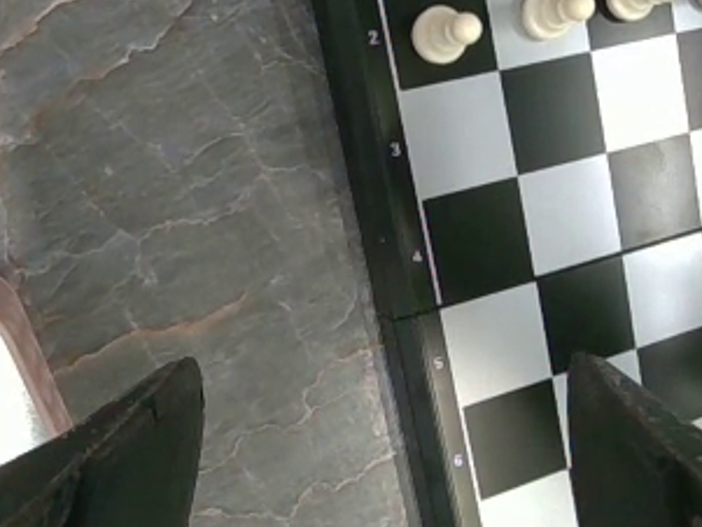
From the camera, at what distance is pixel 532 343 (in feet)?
0.922

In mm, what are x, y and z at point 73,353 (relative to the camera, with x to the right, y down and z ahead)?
(-76, 25, 256)

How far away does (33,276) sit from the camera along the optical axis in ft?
0.821

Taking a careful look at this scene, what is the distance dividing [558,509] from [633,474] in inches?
7.76

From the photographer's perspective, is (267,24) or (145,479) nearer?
(145,479)

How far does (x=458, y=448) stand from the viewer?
278 millimetres

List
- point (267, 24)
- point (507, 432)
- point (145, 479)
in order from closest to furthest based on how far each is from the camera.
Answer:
1. point (145, 479)
2. point (267, 24)
3. point (507, 432)

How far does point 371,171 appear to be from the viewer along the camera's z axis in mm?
260

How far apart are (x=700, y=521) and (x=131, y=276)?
0.653 ft

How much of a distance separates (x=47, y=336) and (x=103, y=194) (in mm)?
42

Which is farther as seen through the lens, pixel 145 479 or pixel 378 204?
pixel 378 204

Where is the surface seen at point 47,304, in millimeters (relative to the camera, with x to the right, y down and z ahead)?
(-82, 11, 252)

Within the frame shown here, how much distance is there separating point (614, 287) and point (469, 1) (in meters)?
0.100

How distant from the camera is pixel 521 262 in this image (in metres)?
0.276

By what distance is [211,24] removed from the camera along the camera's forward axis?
25.6 cm

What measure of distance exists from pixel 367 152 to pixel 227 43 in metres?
0.050

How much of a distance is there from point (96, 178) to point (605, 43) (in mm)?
155

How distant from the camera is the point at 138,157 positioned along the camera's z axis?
0.835ft

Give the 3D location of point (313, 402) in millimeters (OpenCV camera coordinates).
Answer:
(-11, 42, 279)

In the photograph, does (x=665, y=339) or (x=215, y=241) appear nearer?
(x=215, y=241)

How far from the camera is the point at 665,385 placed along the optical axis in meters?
0.298

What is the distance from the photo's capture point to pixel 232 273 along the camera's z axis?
266mm

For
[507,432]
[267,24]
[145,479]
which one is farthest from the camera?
[507,432]
